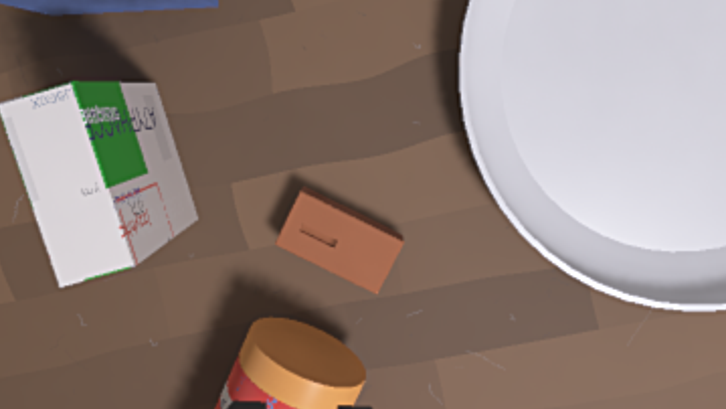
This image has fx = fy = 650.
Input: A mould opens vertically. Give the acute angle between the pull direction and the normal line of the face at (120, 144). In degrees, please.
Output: 90
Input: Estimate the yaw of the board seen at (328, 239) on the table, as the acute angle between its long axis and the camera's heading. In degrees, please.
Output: 68
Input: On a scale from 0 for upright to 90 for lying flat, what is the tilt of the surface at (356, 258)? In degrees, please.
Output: 90
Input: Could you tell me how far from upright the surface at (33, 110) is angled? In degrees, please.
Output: 90
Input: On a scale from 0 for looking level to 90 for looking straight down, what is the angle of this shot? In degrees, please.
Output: 80
